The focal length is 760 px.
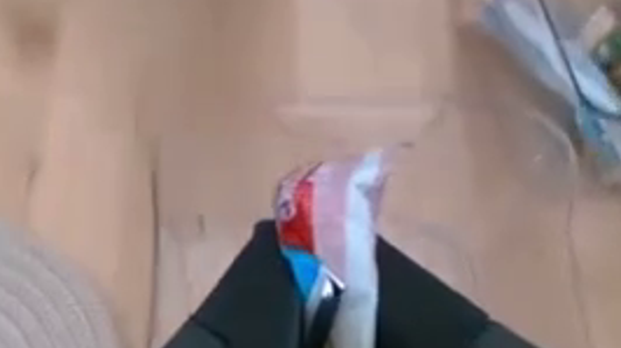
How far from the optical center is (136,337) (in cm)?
36.1

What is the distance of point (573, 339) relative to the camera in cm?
38.9

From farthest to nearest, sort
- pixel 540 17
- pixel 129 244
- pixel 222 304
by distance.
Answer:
1. pixel 540 17
2. pixel 129 244
3. pixel 222 304

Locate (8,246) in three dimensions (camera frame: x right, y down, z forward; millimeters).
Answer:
(-153, 36, 369)

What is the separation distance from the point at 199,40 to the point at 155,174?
92mm

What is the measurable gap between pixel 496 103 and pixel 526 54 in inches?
1.39

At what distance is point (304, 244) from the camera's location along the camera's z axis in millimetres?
91

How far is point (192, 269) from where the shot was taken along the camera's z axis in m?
0.380

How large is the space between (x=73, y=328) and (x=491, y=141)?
0.246 metres

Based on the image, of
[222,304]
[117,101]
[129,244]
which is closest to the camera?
[222,304]

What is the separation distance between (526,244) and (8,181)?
10.80 inches

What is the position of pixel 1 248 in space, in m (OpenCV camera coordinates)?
(-0.156, 0.038, 0.368)

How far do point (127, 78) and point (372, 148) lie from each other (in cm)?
14.5

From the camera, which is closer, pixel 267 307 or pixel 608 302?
pixel 267 307

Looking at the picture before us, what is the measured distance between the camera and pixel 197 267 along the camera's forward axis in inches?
14.99

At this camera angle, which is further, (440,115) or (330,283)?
(440,115)

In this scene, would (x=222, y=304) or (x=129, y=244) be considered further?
(x=129, y=244)

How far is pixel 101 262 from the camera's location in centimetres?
37.6

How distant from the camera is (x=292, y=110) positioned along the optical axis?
43.0 centimetres

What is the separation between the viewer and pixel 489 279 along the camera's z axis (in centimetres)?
39.7

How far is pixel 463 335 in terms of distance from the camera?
0.238 ft

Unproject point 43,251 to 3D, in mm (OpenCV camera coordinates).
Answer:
(-135, 39, 370)
